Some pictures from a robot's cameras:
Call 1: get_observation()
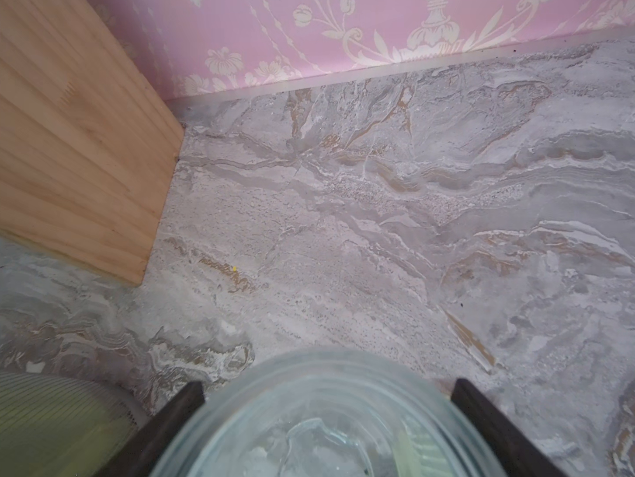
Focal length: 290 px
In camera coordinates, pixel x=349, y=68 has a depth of 39 centimeters.
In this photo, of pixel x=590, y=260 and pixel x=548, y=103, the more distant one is pixel x=548, y=103.
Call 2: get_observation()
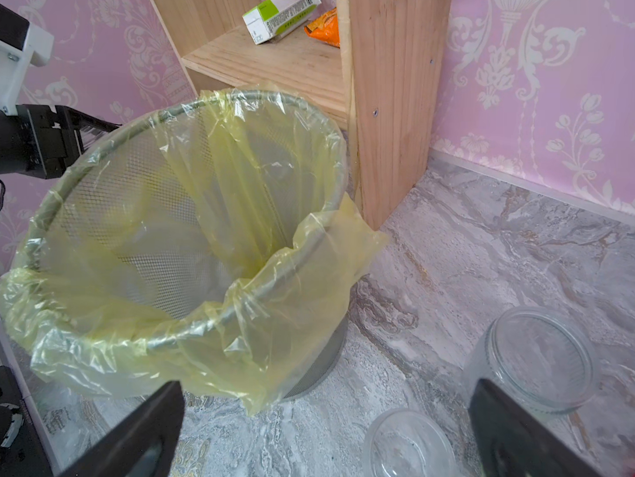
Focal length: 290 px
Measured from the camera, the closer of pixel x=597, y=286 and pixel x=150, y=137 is pixel x=150, y=137.
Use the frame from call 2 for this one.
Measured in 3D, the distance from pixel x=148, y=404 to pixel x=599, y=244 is 58 centimeters.
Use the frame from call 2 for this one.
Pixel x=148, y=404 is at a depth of 8 centimeters.
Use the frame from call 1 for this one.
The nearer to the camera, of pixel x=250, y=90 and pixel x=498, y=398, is pixel x=498, y=398.
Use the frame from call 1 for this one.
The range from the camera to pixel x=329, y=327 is 26 centimeters.
